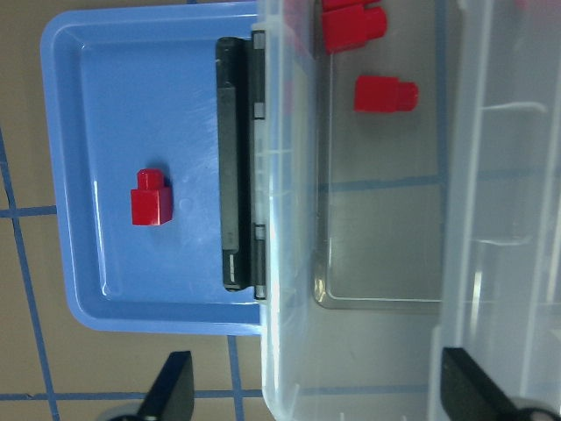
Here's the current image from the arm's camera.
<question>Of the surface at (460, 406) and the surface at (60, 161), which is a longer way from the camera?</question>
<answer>the surface at (60, 161)</answer>
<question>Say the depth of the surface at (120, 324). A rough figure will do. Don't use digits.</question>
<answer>four hundred sixty-four millimetres</answer>
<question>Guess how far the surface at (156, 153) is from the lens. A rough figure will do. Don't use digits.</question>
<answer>four hundred fifty-two millimetres</answer>
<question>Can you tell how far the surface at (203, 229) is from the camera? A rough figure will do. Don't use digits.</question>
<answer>four hundred fifty-seven millimetres</answer>
